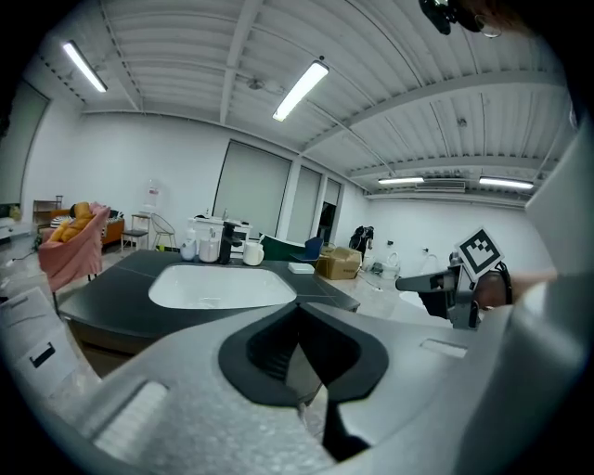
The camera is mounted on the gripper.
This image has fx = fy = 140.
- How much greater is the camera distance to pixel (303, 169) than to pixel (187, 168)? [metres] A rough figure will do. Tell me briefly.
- My estimate is 1.5 metres.
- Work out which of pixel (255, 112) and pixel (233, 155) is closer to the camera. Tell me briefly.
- Going with pixel (255, 112).
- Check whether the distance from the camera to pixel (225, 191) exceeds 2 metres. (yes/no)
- yes
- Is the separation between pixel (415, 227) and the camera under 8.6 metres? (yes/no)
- yes
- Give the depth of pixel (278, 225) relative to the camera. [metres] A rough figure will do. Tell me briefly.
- 3.5 metres from the camera.
